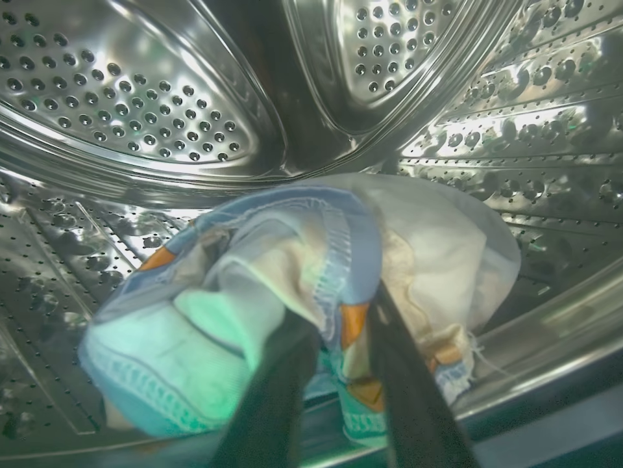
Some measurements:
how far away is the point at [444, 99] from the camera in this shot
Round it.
29 centimetres
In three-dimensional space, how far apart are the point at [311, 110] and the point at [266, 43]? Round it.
7 centimetres
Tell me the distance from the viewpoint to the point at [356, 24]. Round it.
26 centimetres
